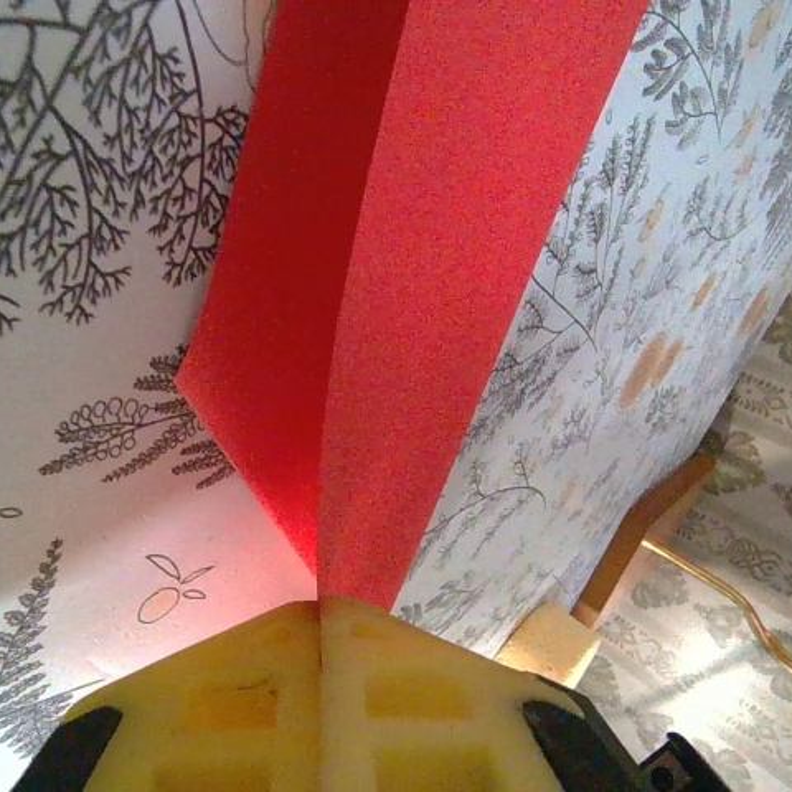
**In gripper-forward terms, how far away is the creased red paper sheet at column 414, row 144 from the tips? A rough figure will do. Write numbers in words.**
Thirty-four millimetres

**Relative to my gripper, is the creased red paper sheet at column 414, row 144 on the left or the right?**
Right

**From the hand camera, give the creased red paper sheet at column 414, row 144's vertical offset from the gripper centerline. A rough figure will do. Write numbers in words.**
Sixty-four millimetres up

